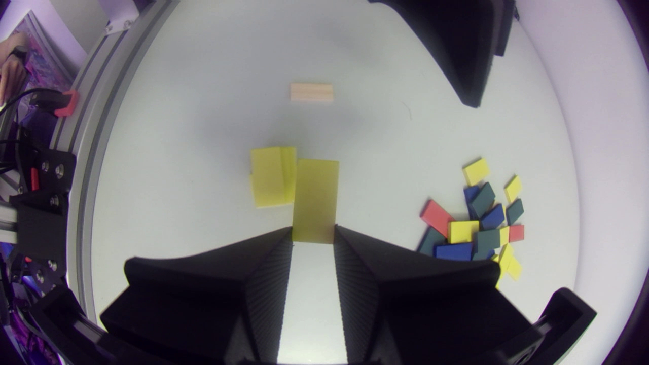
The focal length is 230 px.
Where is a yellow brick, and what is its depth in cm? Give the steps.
Pixel: (316, 184)
Opposite edges: (312, 242), (318, 160)
Apparent size = sqrt((318 - 312)^2 + (242 - 160)^2) = 82 px
Real size: about 4.7 cm
Depth = focal length * real size / apparent size = 230 * 4.7 / 82 = 13.2 cm
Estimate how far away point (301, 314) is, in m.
0.163
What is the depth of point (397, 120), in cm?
21.8
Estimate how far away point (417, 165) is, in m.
0.209
